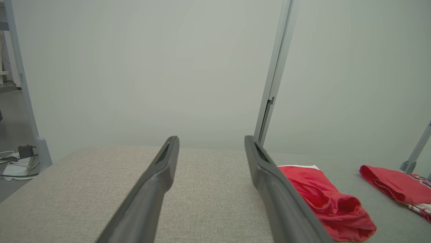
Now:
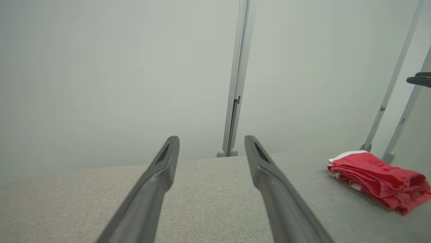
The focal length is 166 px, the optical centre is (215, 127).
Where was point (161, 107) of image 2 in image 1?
[200, 101]
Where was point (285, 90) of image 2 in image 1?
[322, 94]
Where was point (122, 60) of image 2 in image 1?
[172, 58]
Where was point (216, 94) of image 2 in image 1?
[251, 93]
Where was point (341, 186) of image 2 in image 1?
[370, 190]
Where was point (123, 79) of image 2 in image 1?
[171, 74]
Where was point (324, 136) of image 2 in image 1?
[361, 147]
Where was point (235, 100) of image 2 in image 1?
[268, 100]
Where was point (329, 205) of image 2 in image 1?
hidden
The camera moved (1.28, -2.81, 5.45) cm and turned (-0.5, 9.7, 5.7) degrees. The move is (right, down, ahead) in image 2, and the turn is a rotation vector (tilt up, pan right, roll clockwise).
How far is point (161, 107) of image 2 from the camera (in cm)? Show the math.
Same point in image 1: (200, 101)
Lens distortion: small
Corrected for the turn = (200, 101) rotated by (0.5, -9.7, -5.7) degrees = (168, 102)
Parallax in x = 168 - 161 = 7 px, too small to triangulate
Depth: about 63.9 cm
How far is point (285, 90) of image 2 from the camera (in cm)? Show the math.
Same point in image 1: (322, 94)
Lens distortion: small
Corrected for the turn = (322, 94) rotated by (0.5, -9.7, -5.7) degrees = (283, 87)
Parallax in y = 87 - 90 = -3 px, too small to triangulate
Depth: about 78.9 cm
